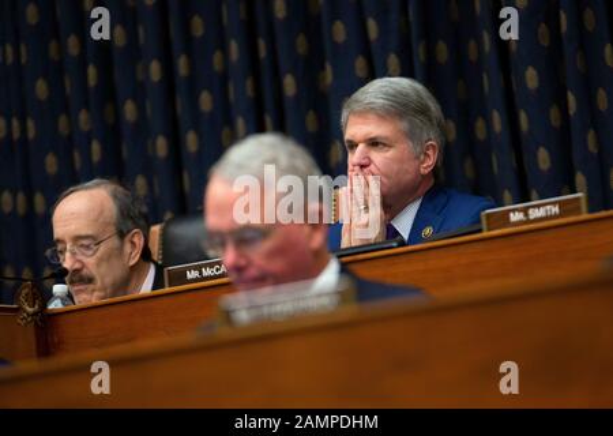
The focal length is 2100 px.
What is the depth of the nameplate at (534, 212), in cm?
527.3
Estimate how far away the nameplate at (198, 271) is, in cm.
615.8
